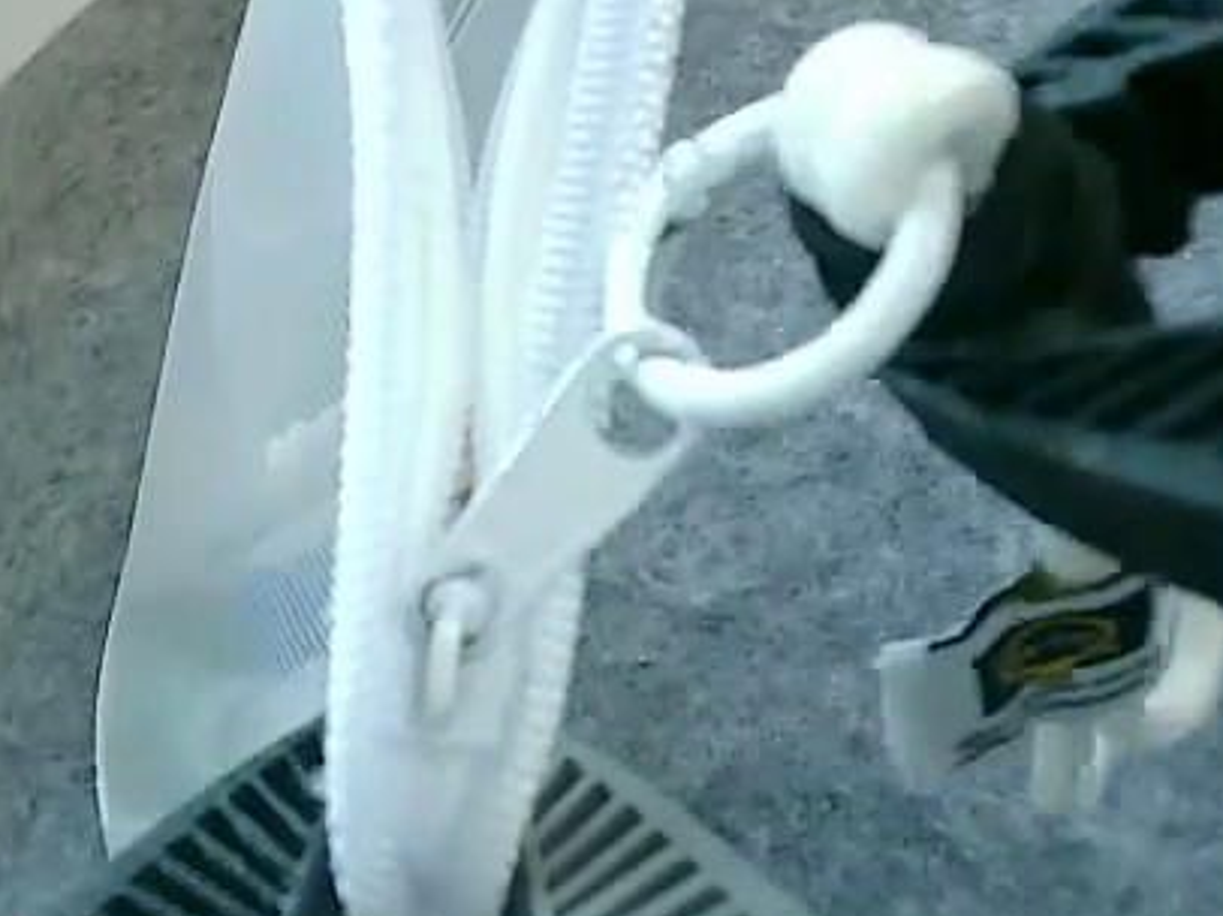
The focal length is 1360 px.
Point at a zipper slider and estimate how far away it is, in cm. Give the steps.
Position in the image: (576, 477)
Edges: (417, 713), (673, 330)
Span in the image = √((673 − 417)² + (713 − 330)²) = 461 px
True span ≈ 3.5 cm
Distance from the camera = focal length × true span / span in the image = 1360 × 3.5 / 461 = 10.3 cm
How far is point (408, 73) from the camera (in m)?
0.10
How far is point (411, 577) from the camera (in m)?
0.10
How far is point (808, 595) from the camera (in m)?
0.24
